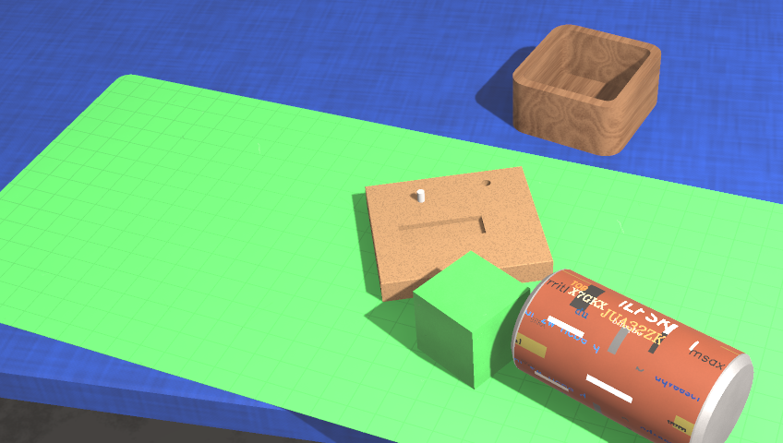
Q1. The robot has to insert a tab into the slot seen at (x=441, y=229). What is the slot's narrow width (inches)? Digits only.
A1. 0.7

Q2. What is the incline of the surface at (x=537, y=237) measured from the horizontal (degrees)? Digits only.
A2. 0

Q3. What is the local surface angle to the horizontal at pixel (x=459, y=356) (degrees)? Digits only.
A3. 90

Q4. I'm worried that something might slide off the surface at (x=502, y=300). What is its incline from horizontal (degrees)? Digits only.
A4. 0

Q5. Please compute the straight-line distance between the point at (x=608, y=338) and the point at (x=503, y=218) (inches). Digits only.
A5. 6.7

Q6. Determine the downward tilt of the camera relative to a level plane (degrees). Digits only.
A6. 41

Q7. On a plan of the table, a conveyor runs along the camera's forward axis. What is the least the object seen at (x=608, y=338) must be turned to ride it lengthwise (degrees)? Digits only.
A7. 46

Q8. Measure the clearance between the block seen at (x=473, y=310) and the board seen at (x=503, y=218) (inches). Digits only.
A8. 0.6

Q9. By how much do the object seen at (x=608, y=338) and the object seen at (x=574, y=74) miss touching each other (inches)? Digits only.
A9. 6.9

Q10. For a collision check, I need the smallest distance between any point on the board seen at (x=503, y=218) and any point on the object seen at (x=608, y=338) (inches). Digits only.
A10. 1.8

